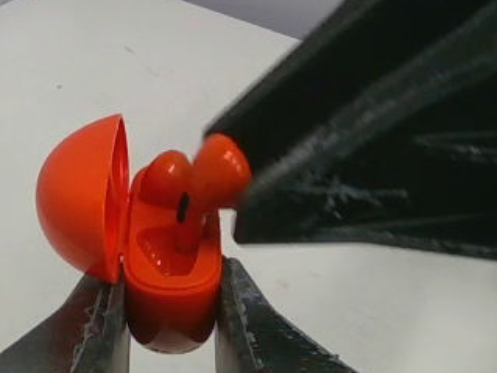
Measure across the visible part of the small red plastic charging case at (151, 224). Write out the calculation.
Actual size ≈ 2.9 cm
Edge pixels: (95, 275), (198, 182)
Size in pixels = √((198 - 95)² + (275 - 182)²) = 139 px
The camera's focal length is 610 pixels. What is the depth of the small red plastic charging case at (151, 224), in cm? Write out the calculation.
Depth = focal length × actual size / size in pixels = 610 × 2.9 / 139 = 12.7 cm
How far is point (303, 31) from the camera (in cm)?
84.5
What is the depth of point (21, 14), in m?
0.800
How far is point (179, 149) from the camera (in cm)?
61.7
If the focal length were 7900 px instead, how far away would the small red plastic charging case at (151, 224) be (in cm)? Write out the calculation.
Depth = focal length × actual size / size in pixels = 7900 × 2.9 / 139 = 164.8 cm
